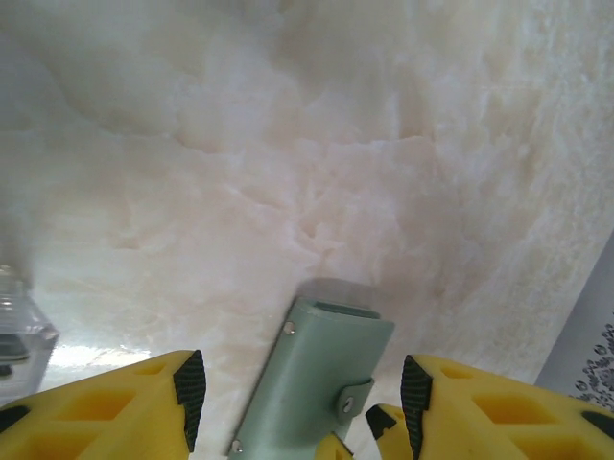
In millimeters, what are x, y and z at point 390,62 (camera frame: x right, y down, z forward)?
(45, -85, 186)

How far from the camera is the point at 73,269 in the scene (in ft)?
0.44

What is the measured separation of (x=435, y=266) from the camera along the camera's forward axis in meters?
0.28

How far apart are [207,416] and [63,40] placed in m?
0.17

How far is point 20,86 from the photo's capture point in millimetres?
108

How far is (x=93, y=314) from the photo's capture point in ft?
0.47

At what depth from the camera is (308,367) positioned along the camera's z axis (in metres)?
0.20

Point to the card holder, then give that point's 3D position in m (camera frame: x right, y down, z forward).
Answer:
[321, 369], at (0.012, 0.075, 0.208)

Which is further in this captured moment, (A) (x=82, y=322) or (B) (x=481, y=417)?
(A) (x=82, y=322)

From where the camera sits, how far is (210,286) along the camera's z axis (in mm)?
169

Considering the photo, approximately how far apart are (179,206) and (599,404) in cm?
64.8

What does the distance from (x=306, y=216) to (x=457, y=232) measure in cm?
14.4

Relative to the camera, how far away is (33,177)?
0.384ft

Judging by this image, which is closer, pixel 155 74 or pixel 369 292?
pixel 155 74

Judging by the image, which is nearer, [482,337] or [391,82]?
[391,82]

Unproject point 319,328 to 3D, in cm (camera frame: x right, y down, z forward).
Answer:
(1.0, 4.9, 19.6)

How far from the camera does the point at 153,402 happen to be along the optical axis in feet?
0.22

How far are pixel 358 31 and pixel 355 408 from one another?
0.21 meters
